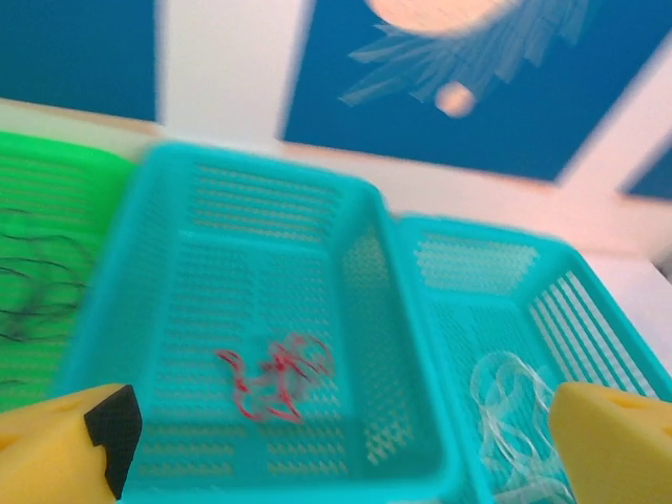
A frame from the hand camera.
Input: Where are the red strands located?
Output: In the middle teal basket.
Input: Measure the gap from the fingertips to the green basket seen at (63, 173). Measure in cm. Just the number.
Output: 43.7
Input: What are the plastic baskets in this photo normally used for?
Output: They are normally used for storing, sorting or carrying items.
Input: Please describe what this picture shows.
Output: The picture shows a bright green basket and two teal baskets side by side, holding dark, red and white strands respectively, with yellow gripper fingers at the lower edges and a blue and white surface behind.
